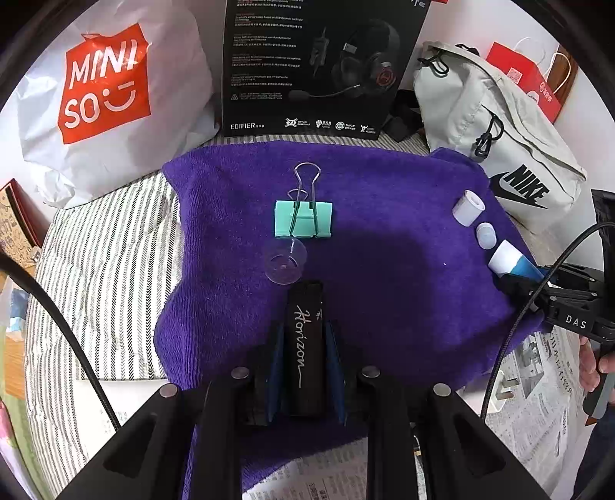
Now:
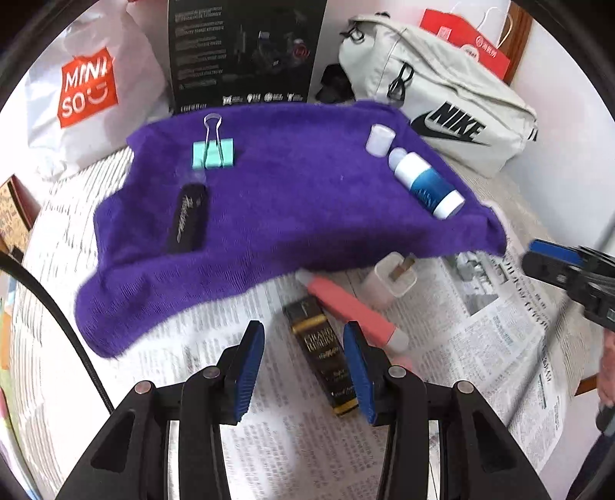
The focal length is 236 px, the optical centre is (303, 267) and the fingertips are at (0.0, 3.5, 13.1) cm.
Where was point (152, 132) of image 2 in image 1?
[205, 166]
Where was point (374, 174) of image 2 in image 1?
[467, 255]
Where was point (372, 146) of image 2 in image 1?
[460, 215]
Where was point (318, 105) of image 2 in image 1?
[407, 152]
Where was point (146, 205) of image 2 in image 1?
[217, 303]
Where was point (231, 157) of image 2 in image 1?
[328, 227]
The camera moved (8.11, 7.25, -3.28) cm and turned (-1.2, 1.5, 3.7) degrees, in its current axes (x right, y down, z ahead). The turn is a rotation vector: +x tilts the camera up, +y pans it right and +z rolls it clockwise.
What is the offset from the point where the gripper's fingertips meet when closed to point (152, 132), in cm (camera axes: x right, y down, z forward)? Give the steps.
Match in image 1: (205, 166)
Lens distortion: too large to triangulate
Depth by eye ~ 18.6 cm
Right of the camera ~ -16.4 cm
Down from the camera ~ -14.7 cm
From the fingertips = (right, down, depth) - fingertips = (-16.4, -14.7, 18.6) - (0.0, 3.5, 13.1) = (-16.4, -18.2, 5.5) cm
If I closed now, would that point be between the fingertips? no
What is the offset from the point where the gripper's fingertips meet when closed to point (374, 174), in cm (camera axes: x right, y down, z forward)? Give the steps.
Match in image 1: (467, 255)
Lens distortion: too large to triangulate
Depth by eye ~ 23.4 cm
Right of the camera ~ 7.7 cm
Down from the camera ~ -10.1 cm
From the fingertips = (right, down, depth) - fingertips = (7.7, -10.1, 23.4) - (0.0, 3.5, 13.1) = (7.7, -13.6, 10.3) cm
If I closed now, would that point be between the fingertips? no
